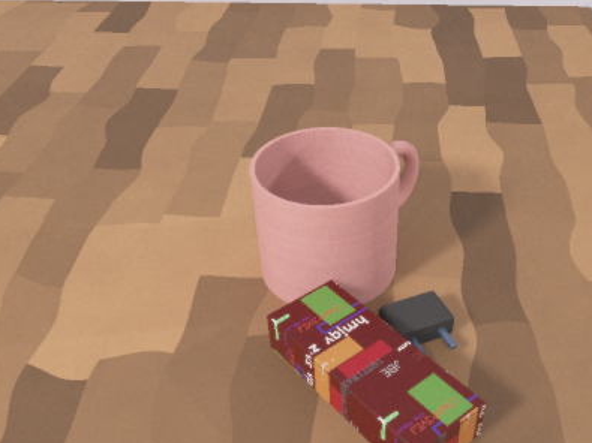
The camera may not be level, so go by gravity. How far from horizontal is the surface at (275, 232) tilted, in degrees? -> 90°
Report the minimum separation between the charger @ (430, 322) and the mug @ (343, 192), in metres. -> 0.020 m
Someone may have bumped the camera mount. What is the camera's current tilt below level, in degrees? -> 37°
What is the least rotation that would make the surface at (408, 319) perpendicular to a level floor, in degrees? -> 90°
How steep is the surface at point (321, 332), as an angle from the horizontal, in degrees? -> 0°
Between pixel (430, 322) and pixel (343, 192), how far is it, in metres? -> 0.122 m
